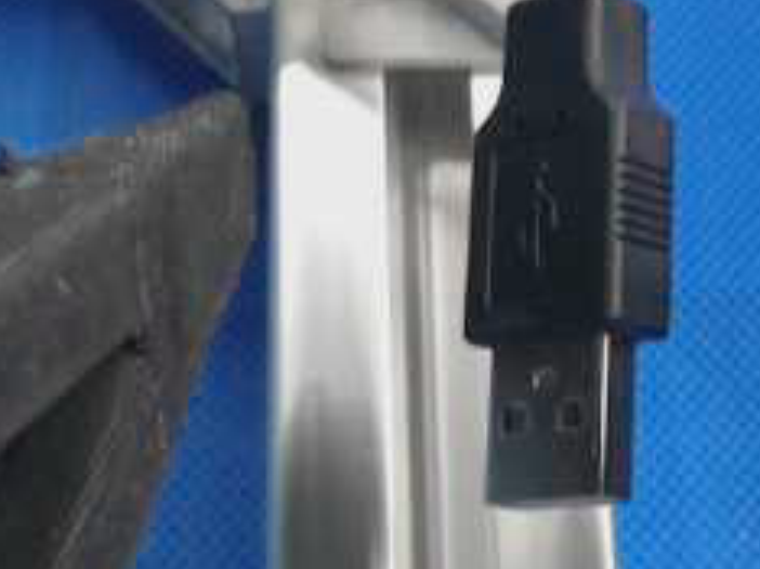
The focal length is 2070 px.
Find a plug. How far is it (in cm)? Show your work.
Pixel: (579, 141)
Edge pixels: (471, 191), (669, 200)
Size in pixels = sqrt((669 - 471)^2 + (200 - 191)^2) = 198 px
True size ≈ 1.6 cm
Depth = focal length * true size / size in pixels = 2070 * 1.6 / 198 = 16.7 cm
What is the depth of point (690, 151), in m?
0.23
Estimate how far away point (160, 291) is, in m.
0.14
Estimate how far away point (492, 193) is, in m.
0.17
